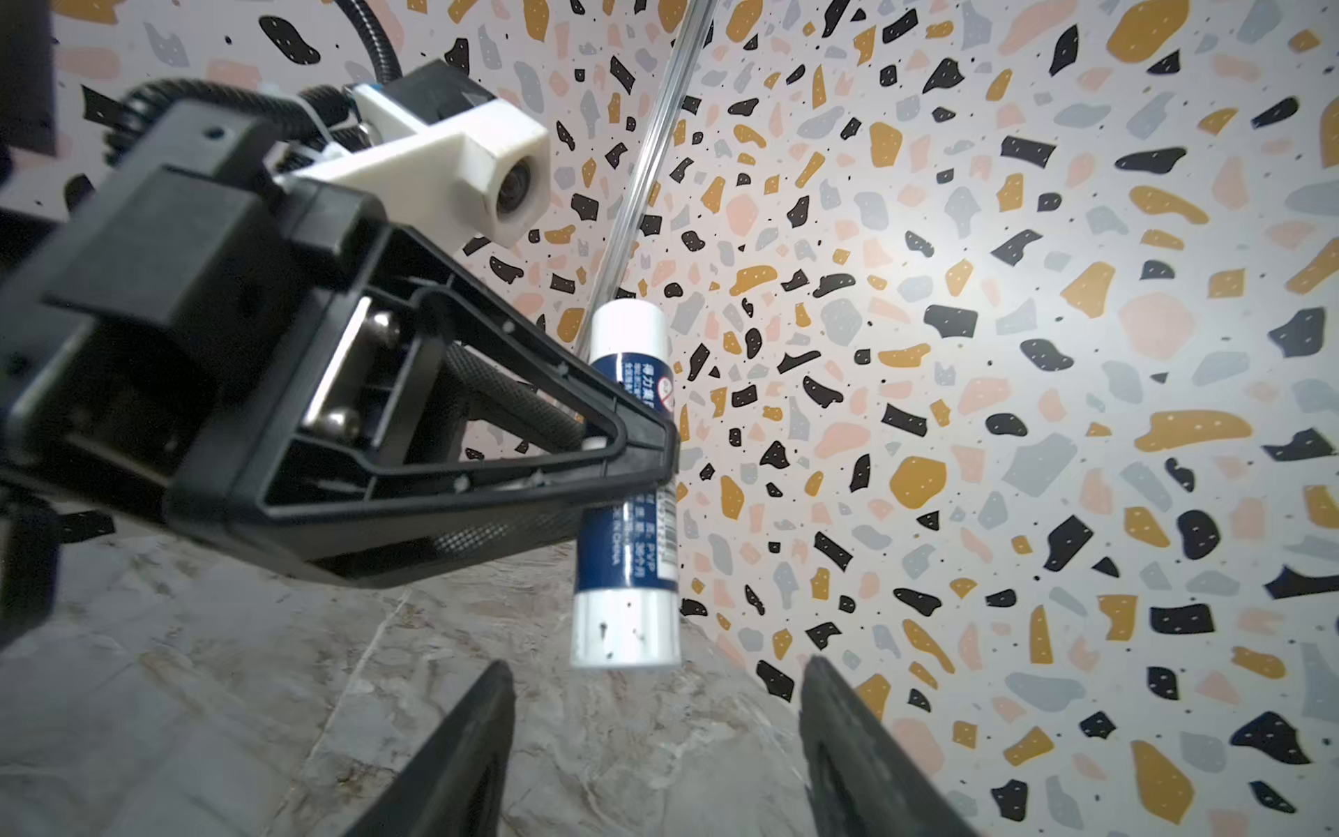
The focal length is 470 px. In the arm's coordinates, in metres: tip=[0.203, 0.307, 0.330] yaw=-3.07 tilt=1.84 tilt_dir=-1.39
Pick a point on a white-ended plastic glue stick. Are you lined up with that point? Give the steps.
White-ended plastic glue stick: pixel (625, 608)
Spot straight below the gripper: (653, 683)
Gap right in the picture ~ -0.009 m
Gap up in the picture ~ 0.008 m
Picture right, in the arm's axes = (cos(yaw), sin(yaw)) = (cos(-3.07), sin(-3.07)) = (-0.997, -0.072)
Picture up, in the arm's axes = (-sin(yaw), cos(yaw)) = (0.072, -0.997)
Move = gap right * picture right + gap up * picture up = -0.009 * (-0.997, -0.072) + 0.008 * (0.072, -0.997) = (0.010, -0.007) m
New position = tip + move = (0.203, 0.307) + (0.010, -0.007) = (0.213, 0.300) m
Length of the move = sqrt(0.010**2 + (-0.007)**2) = 0.012 m
Lined up (within 0.02 m)? 0.012 < 0.02, so yes
